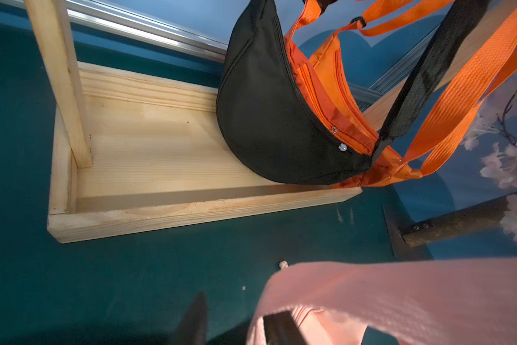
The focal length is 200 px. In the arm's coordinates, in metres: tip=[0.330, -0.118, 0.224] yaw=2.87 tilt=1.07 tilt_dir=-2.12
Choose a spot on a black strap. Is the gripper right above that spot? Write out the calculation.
Black strap: at (467, 11)
Where the gripper would land: (163, 299)
Error right in the image ≈ 0.169 m
Error up in the image ≈ 0.198 m
Image right, in the arm's axes = (cos(yaw), sin(yaw)) = (cos(2.87), sin(2.87)) = (-0.963, 0.268)
Image up, in the arm's axes = (-sin(yaw), cos(yaw)) = (-0.268, -0.963)
Move = error right × image right + error up × image up = 0.169 × (-0.963, 0.268) + 0.198 × (-0.268, -0.963) = (-0.216, -0.145) m
Goal = tip + move = (0.330, -0.118) + (-0.216, -0.145) = (0.114, -0.263) m
Length of the move = √((-0.216)² + (-0.145)²) = 0.260 m
Lined up (within 0.02 m)? 0.260 ≥ 0.02, so no
